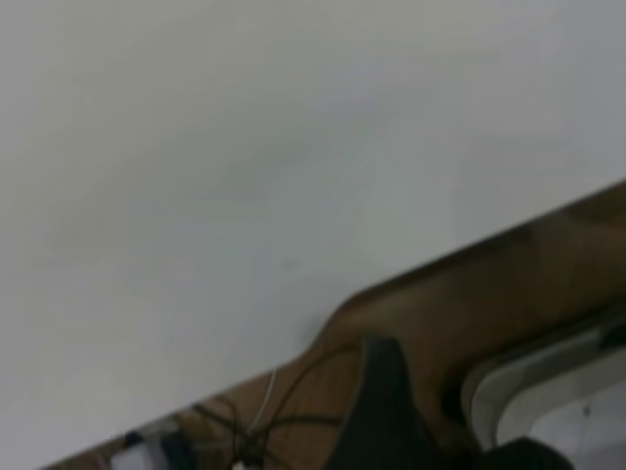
What is the distance between the camera and the spot at pixel (392, 79)? Roughly is fine. Tell me briefly.
That's 39 cm.
Need depth of the spot at pixel (609, 72) from the camera. Roughly is fine. Tell me briefly.
That's 38 cm.
depth from camera for the spot at pixel (188, 90)
Roughly is fine. Tell me briefly.
I'd estimate 38 cm.
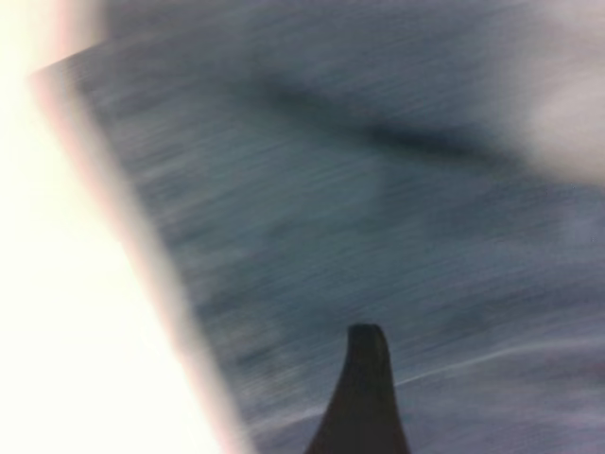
What is the distance between the camera and the spot at pixel (291, 425)? Roughly is fine. Tell me briefly.
That's 19 cm.
Need depth of the spot at pixel (391, 148) from the camera. Roughly is fine. Tell me briefly.
That's 18 cm.
depth from camera for the spot at pixel (337, 343)
Roughly is fine. Tell me briefly.
I'd estimate 19 cm.
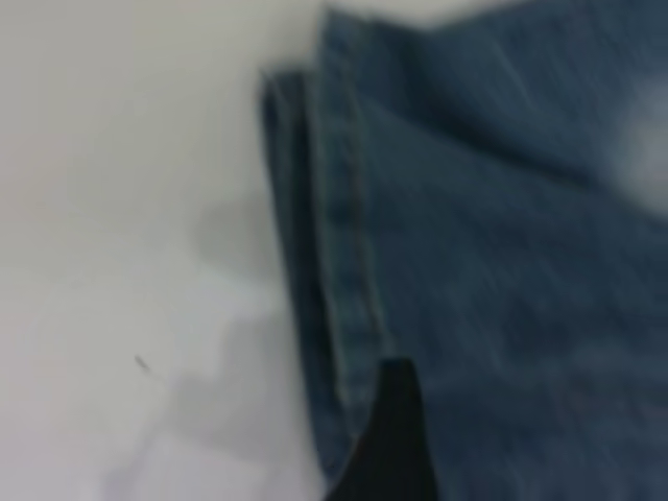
What is the distance between the camera and the spot at pixel (103, 217)? Roughly is fine. Tell me briefly.
That's 24 cm.
Need depth of the spot at pixel (287, 99) from the camera. Roughly is fine. Tell me briefly.
That's 24 cm.
depth from camera for the spot at pixel (247, 76)
Roughly is fine. Tell me briefly.
I'd estimate 24 cm.
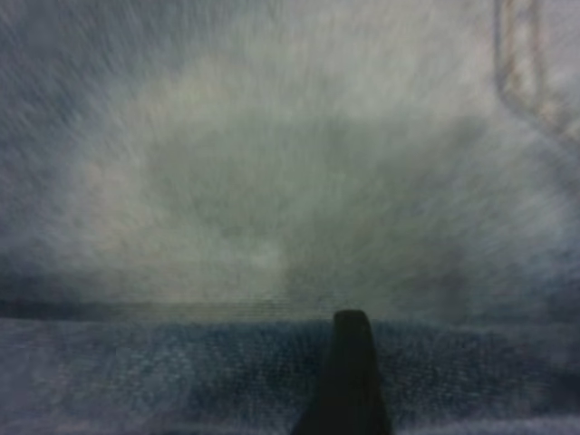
What is the distance between the camera and the spot at pixel (382, 139)? Roughly is fine. Tell me briefly.
That's 14 cm.
Need depth of the spot at pixel (88, 209) from the camera. Roughly is fine. Tell me briefly.
That's 14 cm.
depth from camera for the spot at pixel (247, 136)
Roughly is fine. Tell me briefly.
I'd estimate 14 cm.
